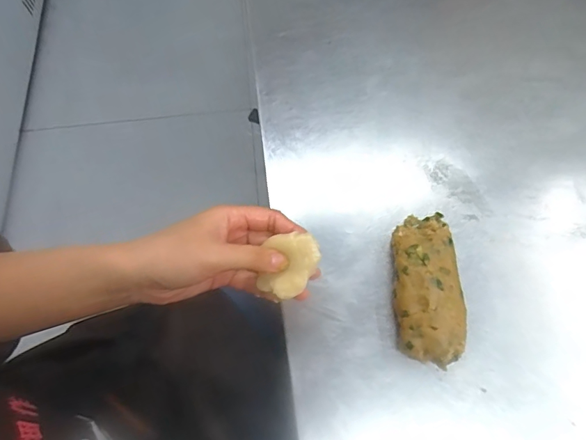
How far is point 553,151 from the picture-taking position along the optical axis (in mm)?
439

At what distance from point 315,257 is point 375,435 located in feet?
0.502

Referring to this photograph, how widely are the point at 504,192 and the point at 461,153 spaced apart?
5.7 centimetres

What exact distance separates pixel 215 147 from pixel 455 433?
117.8 centimetres

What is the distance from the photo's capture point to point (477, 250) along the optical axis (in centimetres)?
39.9

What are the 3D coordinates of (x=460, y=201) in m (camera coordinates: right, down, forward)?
(0.160, -0.018, 0.417)

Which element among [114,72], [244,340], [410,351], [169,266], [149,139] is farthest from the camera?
[114,72]

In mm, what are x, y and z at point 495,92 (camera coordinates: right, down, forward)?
(217, -137, 467)

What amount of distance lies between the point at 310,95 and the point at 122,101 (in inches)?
58.14

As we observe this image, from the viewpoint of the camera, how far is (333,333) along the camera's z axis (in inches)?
14.74

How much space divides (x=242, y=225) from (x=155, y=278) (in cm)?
7.6

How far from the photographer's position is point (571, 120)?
0.454 m

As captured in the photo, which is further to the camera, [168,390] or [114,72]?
[114,72]

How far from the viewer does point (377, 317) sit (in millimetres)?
379

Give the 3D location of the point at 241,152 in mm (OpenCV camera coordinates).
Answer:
(-162, -215, 1381)

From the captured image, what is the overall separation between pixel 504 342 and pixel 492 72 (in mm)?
288

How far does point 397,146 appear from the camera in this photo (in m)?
0.442

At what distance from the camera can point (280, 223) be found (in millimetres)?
341

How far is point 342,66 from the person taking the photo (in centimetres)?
48.7

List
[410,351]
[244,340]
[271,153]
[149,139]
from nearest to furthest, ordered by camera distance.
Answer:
[410,351] → [271,153] → [244,340] → [149,139]

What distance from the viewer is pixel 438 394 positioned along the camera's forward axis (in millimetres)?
356

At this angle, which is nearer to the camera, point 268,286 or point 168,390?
point 268,286

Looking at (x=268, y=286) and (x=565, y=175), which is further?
(x=565, y=175)
